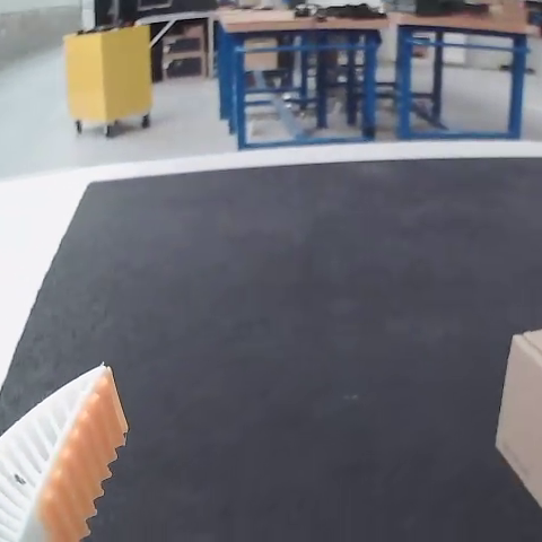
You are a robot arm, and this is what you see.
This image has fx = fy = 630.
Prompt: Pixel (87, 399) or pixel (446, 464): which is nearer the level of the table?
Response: pixel (446, 464)

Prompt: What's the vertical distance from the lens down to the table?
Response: 0.280 m

